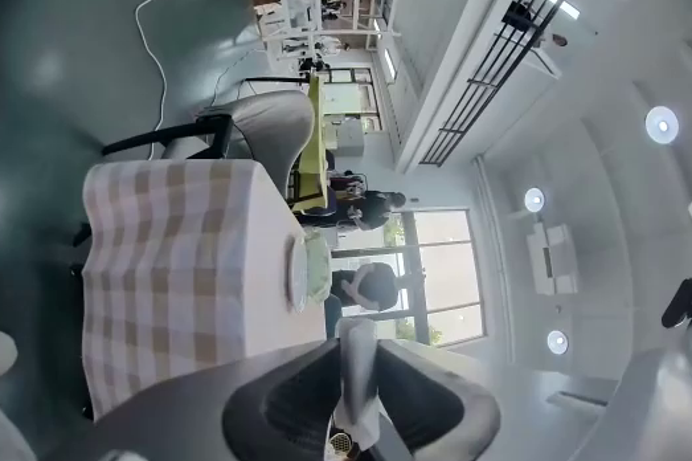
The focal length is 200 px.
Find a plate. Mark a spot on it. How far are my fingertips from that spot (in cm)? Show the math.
Where the fingertips would meet: at (377, 333), depth ≈ 11.0 cm
Plate: at (297, 260), depth ≈ 37.9 cm
Ahead = object depth − fingertip depth = 37.9 − 11.0 = 26.9 cm
Right of the fingertips ≈ -13.9 cm
Down from the fingertips ≈ -1.7 cm
Total distance = √(ahead² + right² + down²) = √(26.9² + (-13.9)² + (-1.7)²) = 30.3 cm
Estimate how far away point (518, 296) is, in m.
3.81
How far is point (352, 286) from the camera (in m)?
1.77
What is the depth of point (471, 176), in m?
4.84
